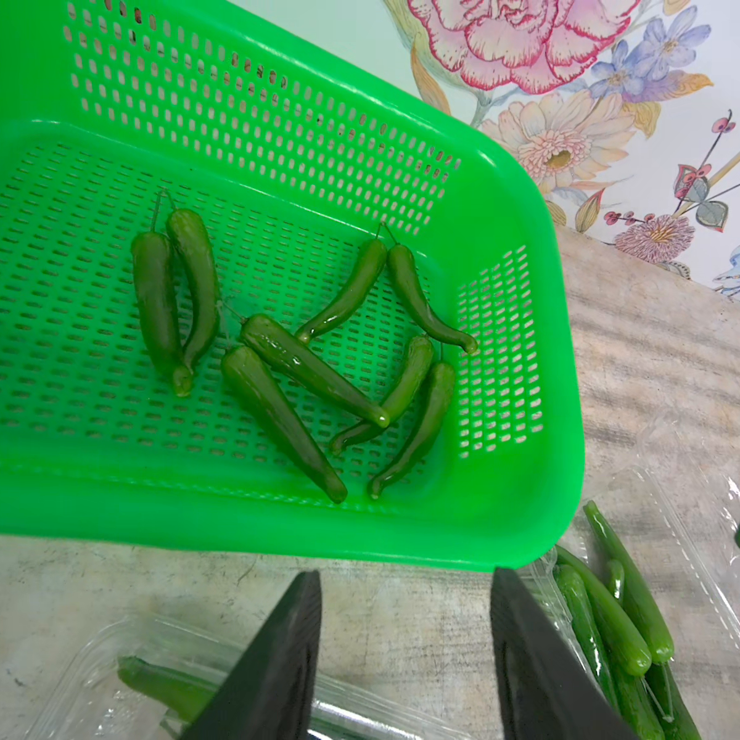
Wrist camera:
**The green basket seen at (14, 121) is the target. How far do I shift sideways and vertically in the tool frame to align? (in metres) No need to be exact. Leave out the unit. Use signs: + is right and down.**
-0.23, -0.10

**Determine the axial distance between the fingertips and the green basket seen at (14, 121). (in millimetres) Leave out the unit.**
217

